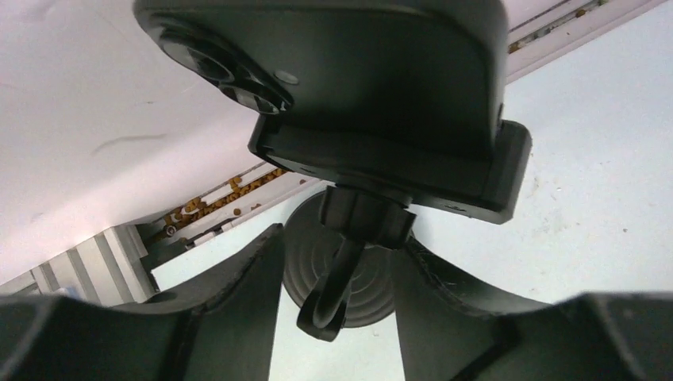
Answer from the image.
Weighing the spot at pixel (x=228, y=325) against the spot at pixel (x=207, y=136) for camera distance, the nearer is the spot at pixel (x=228, y=325).
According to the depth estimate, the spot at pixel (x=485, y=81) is 2.3 inches from the camera.
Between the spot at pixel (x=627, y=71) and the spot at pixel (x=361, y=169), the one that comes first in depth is the spot at pixel (x=361, y=169).
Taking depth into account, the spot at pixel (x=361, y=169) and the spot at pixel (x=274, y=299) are 2.5 inches apart.
